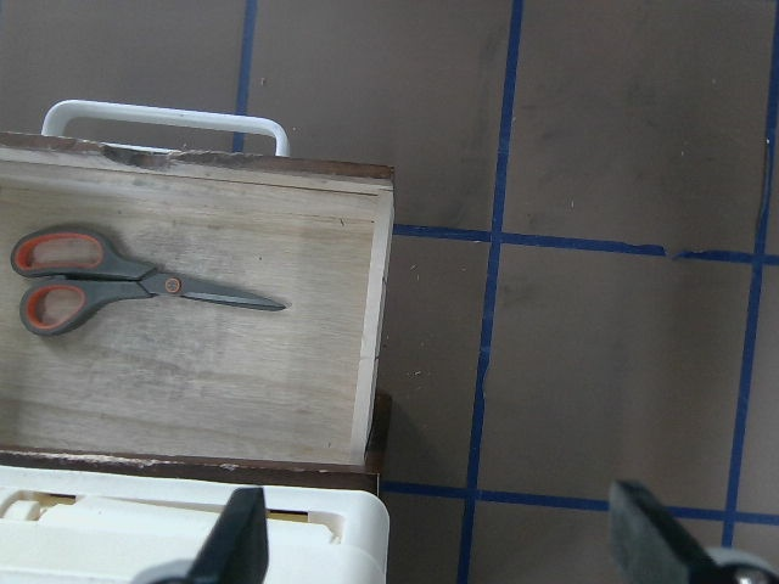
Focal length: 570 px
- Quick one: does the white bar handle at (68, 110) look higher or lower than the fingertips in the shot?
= higher
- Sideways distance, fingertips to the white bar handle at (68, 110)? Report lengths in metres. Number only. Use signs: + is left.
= 0.236
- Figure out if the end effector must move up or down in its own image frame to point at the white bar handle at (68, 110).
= up
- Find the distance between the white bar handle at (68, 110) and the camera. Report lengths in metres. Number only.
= 0.386
